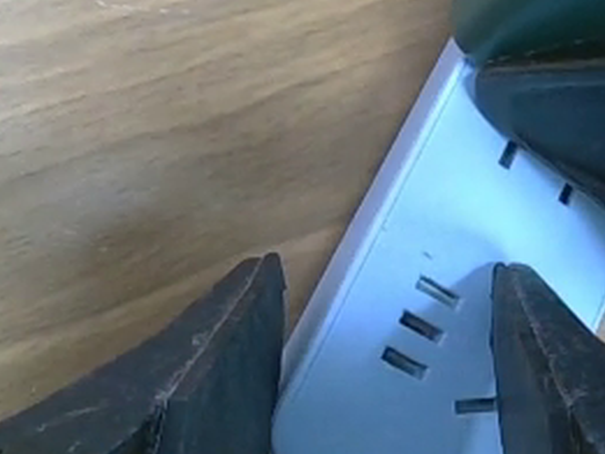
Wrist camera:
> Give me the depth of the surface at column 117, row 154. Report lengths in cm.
15.5 cm.
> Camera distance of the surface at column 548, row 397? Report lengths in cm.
8.9 cm.
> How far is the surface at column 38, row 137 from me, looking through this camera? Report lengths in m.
0.150 m.
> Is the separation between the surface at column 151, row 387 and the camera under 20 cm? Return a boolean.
True
